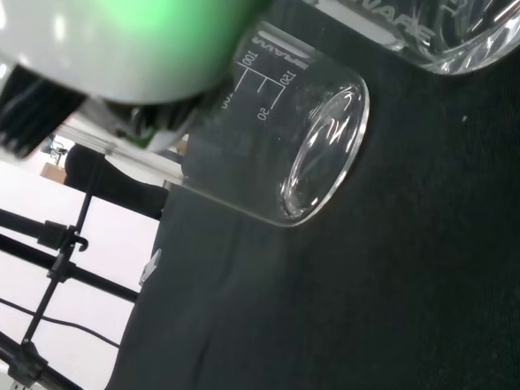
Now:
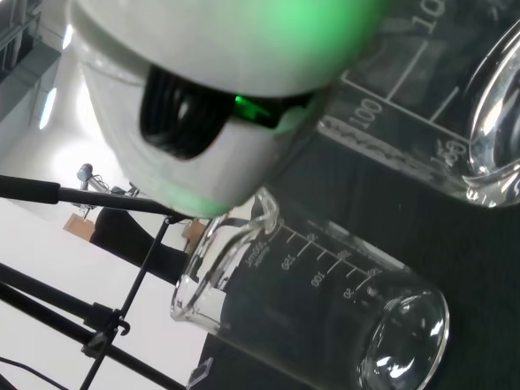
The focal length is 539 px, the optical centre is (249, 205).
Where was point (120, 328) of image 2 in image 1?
[77, 244]
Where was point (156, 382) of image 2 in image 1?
[129, 300]
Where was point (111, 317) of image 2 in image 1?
[66, 234]
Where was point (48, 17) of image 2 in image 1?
out of view
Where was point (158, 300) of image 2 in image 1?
[138, 234]
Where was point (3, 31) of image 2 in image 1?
out of view
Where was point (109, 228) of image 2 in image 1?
[80, 169]
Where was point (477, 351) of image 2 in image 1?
[394, 122]
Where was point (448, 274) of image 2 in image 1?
[370, 62]
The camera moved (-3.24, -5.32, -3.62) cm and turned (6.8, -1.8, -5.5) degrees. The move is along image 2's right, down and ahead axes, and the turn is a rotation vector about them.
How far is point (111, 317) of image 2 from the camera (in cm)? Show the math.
Match in image 1: (66, 234)
Lens distortion: small
With the camera's turn undone = (66, 234) rotated by (-6.8, 1.8, 5.5) degrees = (78, 281)
Parallax in y = 281 - 317 = -36 px
Pixels from centre = 281 - 205 = 76 px
Depth = (focal length * move down - pixels from centre * move ahead) / parallax = (539 * (-5.32) - 76 * (-3.62)) / (-36) = (-2867.48 - (-275.12)) / (-36) = -2592.36 / (-36) = 72.0 cm
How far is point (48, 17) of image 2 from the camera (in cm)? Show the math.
Match in image 1: out of view, so can't triangulate
Estimated depth ≈ 721.9 cm
